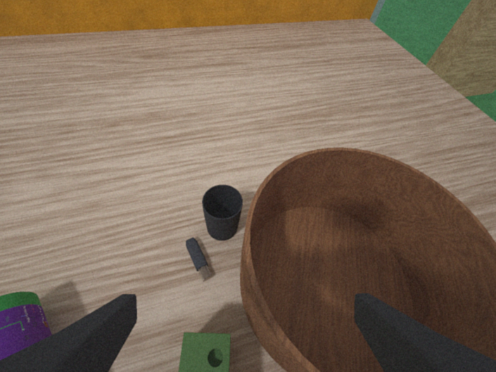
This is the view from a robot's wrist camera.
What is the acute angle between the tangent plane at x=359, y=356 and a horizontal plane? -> 0°.
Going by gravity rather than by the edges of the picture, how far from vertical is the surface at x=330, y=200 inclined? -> 3°.
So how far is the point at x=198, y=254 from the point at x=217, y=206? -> 6.9 cm.
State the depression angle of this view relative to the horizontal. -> 55°.
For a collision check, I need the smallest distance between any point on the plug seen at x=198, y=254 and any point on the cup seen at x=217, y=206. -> 1.9 cm.
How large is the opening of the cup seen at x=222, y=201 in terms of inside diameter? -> 4.5 cm.
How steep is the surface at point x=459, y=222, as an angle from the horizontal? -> 90°.
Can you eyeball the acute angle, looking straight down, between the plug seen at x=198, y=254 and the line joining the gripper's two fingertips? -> 61°.
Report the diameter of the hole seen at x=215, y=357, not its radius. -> 1.2 cm.
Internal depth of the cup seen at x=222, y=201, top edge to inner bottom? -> 6.1 cm.
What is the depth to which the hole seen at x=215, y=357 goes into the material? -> 1.0 cm.
